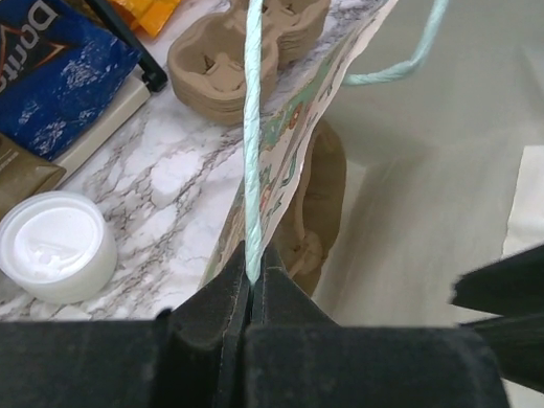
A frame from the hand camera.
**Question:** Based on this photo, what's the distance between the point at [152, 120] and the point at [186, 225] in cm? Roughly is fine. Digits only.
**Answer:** 14

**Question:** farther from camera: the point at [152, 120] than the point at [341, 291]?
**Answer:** Yes

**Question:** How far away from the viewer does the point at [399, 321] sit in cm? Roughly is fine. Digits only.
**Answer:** 30

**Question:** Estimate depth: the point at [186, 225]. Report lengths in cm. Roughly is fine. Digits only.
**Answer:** 45

